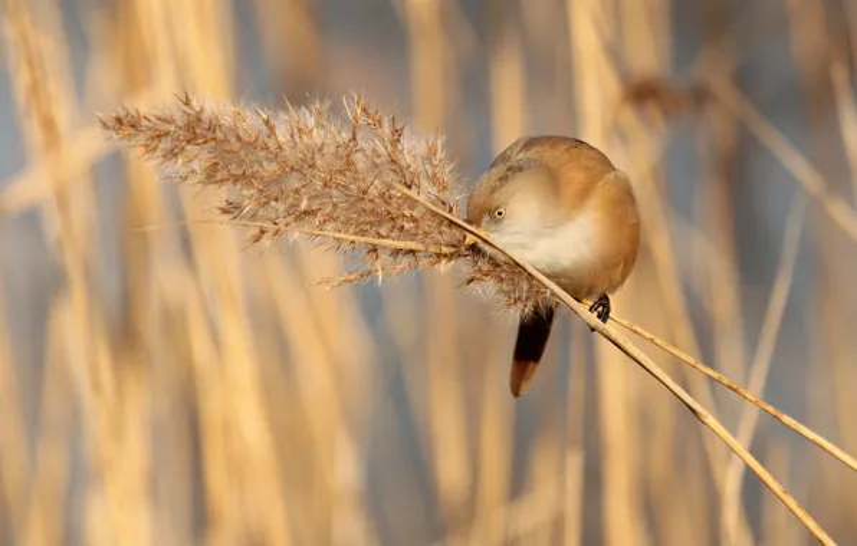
The distance between the lens and the reed plume located at x=325, y=184 is 0.524 m.
Relative to the camera, the bird located at x=557, y=227 sits at a depth of 0.662 m.
Measured in 3D, the distance from the spot at pixel x=176, y=135 to the reed plume located at x=325, y=184 is 0.050 m.
The spot at pixel x=240, y=135 appears at a camera distance of 0.515 m.
The depth of the spot at pixel x=613, y=191 is 0.662 m.
